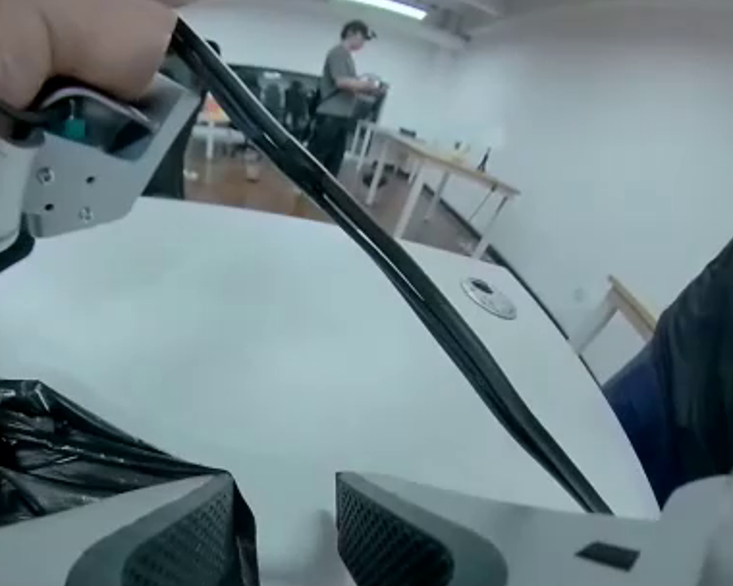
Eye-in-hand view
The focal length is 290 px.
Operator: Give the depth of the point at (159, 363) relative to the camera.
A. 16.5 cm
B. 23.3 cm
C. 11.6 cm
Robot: C.
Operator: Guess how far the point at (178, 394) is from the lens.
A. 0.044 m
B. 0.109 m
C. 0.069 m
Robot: B.
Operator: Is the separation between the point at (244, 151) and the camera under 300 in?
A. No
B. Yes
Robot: B.
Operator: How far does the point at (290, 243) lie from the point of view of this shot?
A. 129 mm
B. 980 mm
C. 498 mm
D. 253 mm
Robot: D.
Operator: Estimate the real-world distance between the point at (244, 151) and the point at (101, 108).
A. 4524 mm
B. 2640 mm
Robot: A.
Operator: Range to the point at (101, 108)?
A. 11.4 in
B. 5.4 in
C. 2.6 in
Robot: C.
